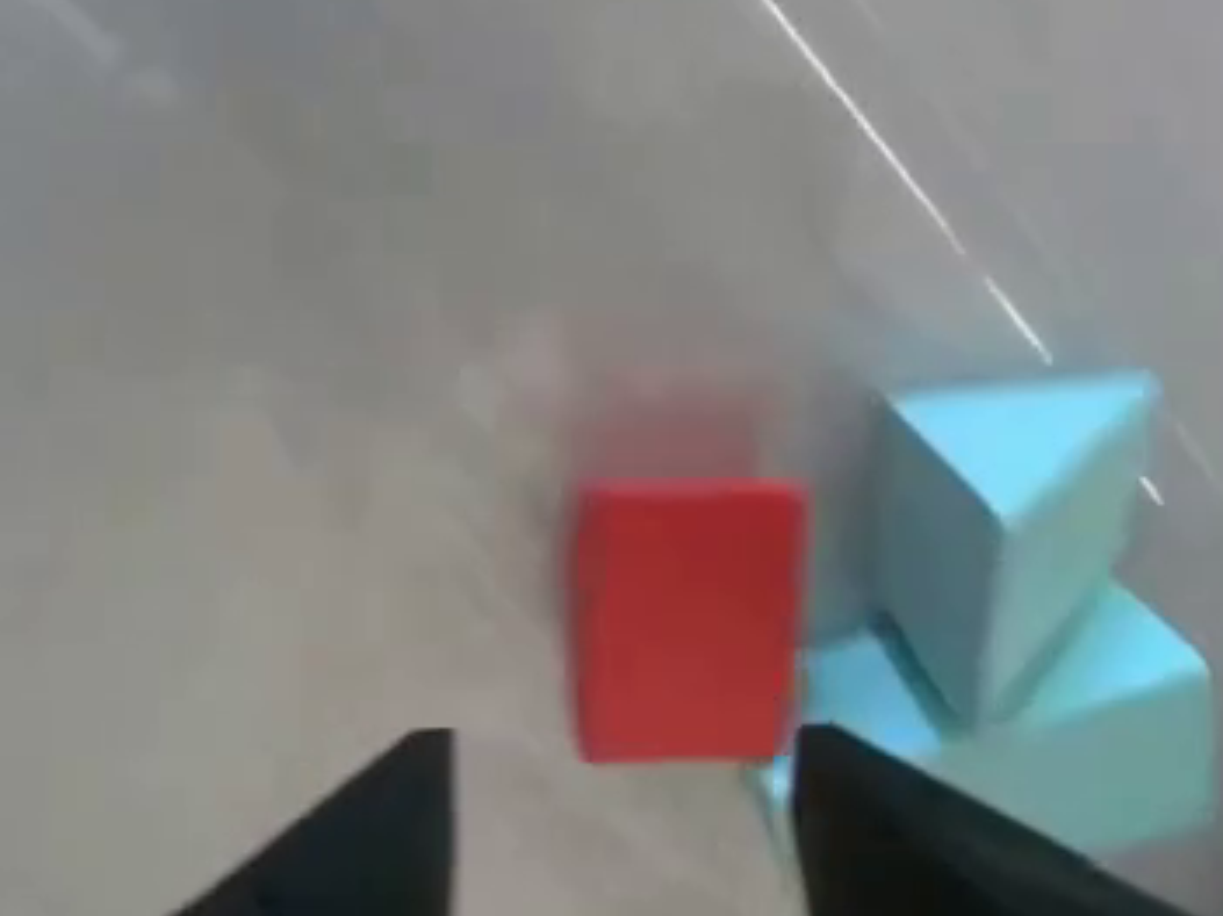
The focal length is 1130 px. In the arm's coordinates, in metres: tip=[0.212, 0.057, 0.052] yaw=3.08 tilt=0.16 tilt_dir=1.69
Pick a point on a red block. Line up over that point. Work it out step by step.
Red block: at (684, 621)
Going straight down, the gripper lands at: (616, 579)
Offset right in the image ≈ 0.009 m
Offset up in the image ≈ -0.006 m
Image right, in the arm's axes = (cos(yaw), sin(yaw)) = (cos(3.08), sin(3.08)) = (-0.998, 0.062)
Image up, in the arm's axes = (-sin(yaw), cos(yaw)) = (-0.062, -0.998)
Move = offset right * image right + offset up * image up = 0.009 * (-0.998, 0.062) + (-0.006) * (-0.062, -0.998) = (-0.009, 0.007) m
Goal = tip + move = (0.212, 0.057) + (-0.009, 0.007) = (0.203, 0.064) m
Length of the move = sqrt((-0.009)^2 + 0.007^2) = 0.011 m
Lined up before the move (within 0.02 m)? 0.011 < 0.02, so yes
